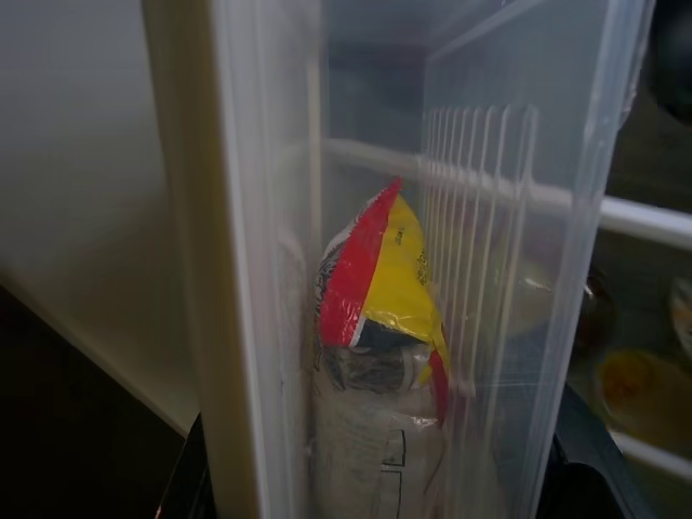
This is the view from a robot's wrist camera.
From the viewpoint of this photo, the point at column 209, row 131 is 74 mm away.
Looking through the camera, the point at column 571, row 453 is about 64 mm away.
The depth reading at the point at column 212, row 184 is 76 mm.
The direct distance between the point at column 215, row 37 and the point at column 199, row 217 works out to 32 mm.
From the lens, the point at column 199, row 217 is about 77 mm away.
